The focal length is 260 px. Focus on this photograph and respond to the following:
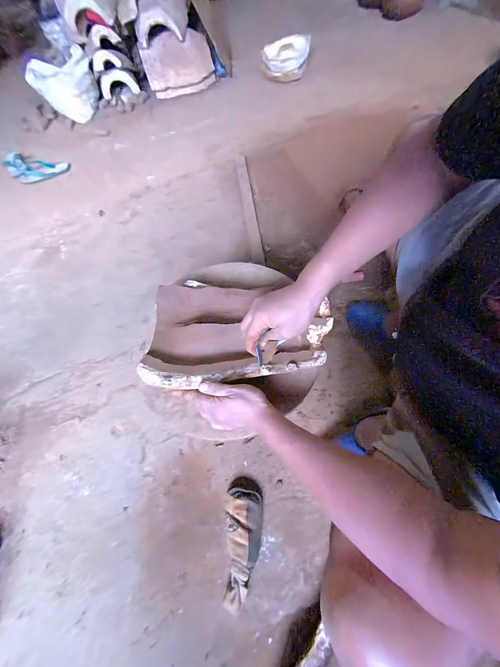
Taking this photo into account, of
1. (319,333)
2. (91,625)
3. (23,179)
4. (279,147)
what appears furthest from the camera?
(23,179)

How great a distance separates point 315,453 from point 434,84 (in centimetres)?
198.9

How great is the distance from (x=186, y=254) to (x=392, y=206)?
92.8 centimetres

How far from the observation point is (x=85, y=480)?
2.384 feet

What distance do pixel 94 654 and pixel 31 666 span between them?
0.14 metres

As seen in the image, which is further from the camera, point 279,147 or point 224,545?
point 279,147

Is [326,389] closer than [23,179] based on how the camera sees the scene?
Yes

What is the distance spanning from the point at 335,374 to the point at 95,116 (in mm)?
2101

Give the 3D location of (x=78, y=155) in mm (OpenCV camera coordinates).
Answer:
(-955, -995, 1510)

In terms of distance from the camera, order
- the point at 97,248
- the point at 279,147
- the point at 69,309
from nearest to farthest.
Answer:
1. the point at 69,309
2. the point at 97,248
3. the point at 279,147

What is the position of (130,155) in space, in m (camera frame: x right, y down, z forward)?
(-0.638, -0.958, 1.437)

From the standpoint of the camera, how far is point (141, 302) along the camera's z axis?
3.383 ft

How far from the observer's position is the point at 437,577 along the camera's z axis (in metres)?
0.22

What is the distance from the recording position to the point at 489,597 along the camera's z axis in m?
0.20

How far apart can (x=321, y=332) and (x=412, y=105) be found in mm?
1651

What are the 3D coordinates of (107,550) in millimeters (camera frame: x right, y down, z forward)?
(-357, 552, 653)

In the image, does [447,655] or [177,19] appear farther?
[177,19]

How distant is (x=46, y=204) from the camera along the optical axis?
4.439ft

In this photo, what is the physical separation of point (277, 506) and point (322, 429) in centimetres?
22.0

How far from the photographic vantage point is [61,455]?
768mm

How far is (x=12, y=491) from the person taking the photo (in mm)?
737

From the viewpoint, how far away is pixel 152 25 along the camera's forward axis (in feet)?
4.46

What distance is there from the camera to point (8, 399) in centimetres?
87.3
